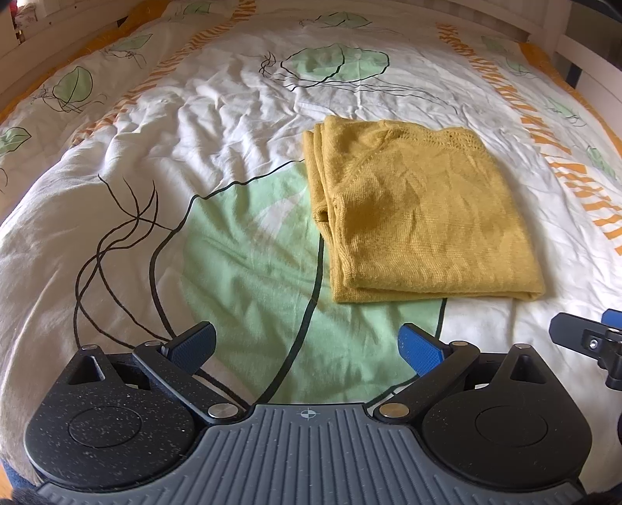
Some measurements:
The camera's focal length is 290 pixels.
(1) Now find how far the duvet @ (194, 155) is from the mustard-yellow knitted garment @ (420, 218). Answer in mm. Tell me briefly.
Solution: About 251 mm.
(2) Now find how far pixel (356, 296) is from pixel (123, 387). Answer in mm. Tell me briefly.
Solution: About 159 mm.
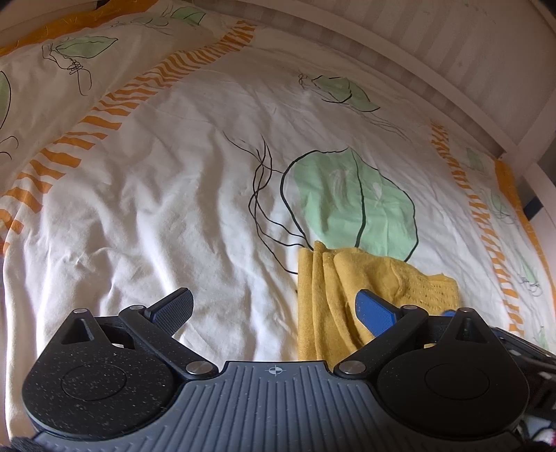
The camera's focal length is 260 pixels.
(3) Now find how far pixel (109, 145) is from the folded yellow garment @ (351, 278). Answer in mm. Tell me briefly.
Solution: About 337 mm.
(4) Now find how far the large green leaf @ (351, 205) is from the white duvet @ (167, 209). Answer in mm. Tell me briefly.
Solution: About 255 mm.
